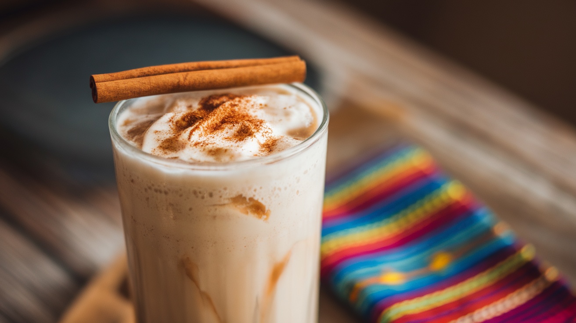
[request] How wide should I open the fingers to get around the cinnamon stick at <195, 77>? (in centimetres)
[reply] About 1.0 centimetres
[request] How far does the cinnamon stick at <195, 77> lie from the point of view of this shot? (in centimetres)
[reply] About 26.4 centimetres
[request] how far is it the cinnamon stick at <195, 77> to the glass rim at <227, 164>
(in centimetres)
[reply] About 5.2 centimetres
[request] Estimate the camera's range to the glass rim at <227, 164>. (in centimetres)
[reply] About 22.7 centimetres
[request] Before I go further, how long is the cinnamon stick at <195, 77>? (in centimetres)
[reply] About 8.4 centimetres
